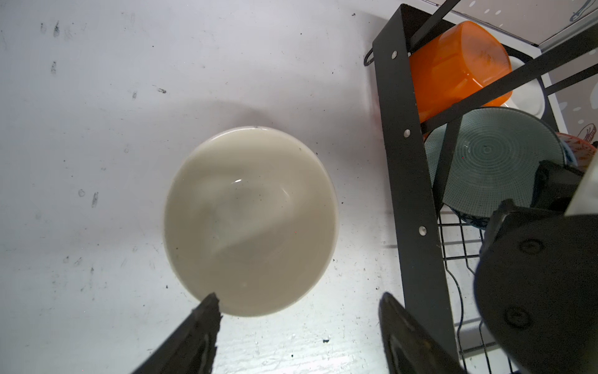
Ranking the point at (265, 33) and the dish rack at (411, 162) by depth, the farther comes out as the point at (265, 33).
The photo places the cream bowl at (251, 220) at a depth of 20 centimeters.
Comparing the point at (277, 96) and the point at (154, 150), the smaller distance from the camera belongs to the point at (154, 150).
The camera depth at the point at (255, 66) is 25 centimeters.
The depth of the point at (351, 321) is 22 centimeters.
Looking through the camera, the point at (215, 348) is about 9 centimeters away.
The camera sees the point at (150, 229) at a depth of 18 centimeters.
